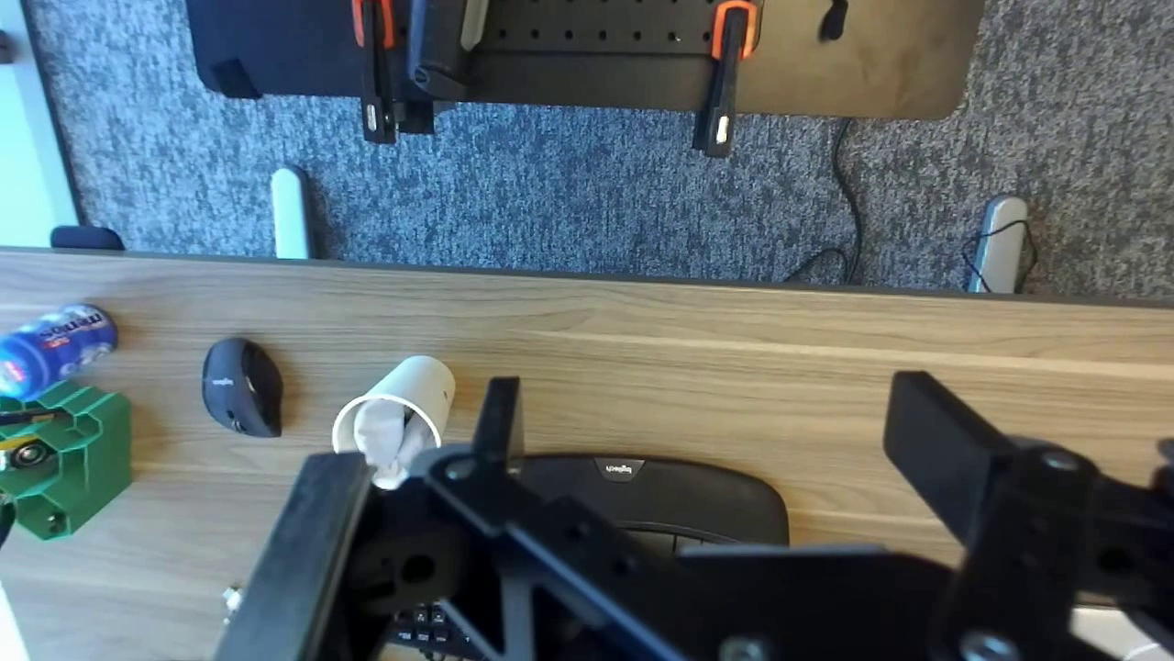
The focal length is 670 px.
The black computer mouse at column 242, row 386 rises 0.039 metres from the work surface.
